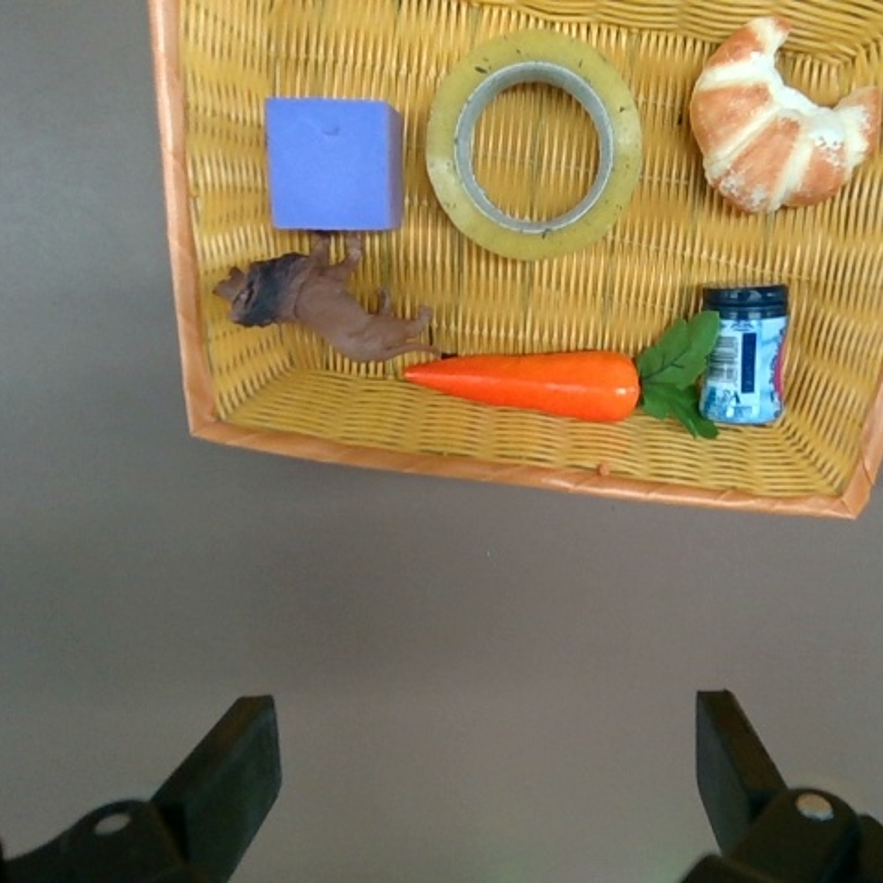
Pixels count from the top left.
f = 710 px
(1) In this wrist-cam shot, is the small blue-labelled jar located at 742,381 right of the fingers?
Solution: Yes.
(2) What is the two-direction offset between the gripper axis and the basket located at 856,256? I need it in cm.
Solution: The in-plane displacement from the gripper axis to the basket located at 856,256 amounts to 20 centimeters to the right and 14 centimeters up.
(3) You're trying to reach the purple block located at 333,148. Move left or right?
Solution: Left!
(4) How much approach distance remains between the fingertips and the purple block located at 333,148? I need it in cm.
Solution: Looks like 22 centimeters.
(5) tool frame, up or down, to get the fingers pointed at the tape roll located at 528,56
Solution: To aim directly at the tape roll located at 528,56, the end effector must shift, in its own frame, up.
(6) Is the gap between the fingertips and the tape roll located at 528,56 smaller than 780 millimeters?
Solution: Yes.
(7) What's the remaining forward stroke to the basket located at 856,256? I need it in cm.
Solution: 26 centimeters along the approach axis.
